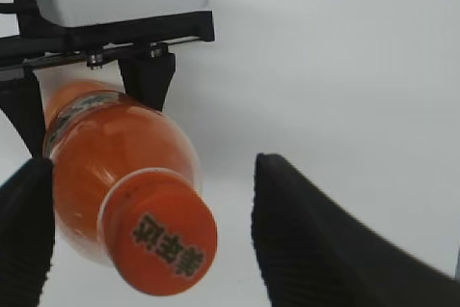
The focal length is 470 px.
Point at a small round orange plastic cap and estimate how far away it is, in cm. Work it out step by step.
Location: (158, 227)
Opposite edges: (124, 181), (193, 284)
Apparent span = √((193 − 124)² + (284 − 181)²) = 124 px
Real span ≈ 3.2 cm
Distance from the camera = focal length × real span / apparent span = 470 × 3.2 / 124 = 12.1 cm
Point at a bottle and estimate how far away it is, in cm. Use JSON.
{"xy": [131, 210], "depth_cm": 12.2}
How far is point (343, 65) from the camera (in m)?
0.395
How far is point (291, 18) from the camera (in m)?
0.381
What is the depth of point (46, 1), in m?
0.177
